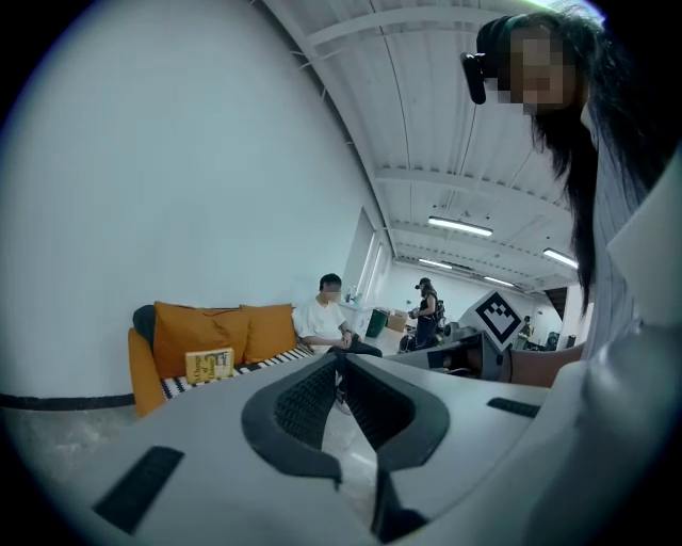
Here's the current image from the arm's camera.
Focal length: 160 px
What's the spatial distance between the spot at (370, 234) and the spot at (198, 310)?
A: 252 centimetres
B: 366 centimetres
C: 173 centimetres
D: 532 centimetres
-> B
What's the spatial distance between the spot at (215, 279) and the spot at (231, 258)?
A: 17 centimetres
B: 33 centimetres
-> A
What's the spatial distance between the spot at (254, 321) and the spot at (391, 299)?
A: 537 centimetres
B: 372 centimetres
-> A
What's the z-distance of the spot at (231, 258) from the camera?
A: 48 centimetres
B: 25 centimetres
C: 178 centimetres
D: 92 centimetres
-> D
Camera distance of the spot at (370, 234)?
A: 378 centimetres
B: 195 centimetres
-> A
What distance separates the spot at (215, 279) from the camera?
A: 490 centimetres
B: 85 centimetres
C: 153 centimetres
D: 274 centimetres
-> B
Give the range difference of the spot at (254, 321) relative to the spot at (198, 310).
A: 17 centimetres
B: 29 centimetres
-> B
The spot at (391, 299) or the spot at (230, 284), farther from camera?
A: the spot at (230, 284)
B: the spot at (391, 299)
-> B
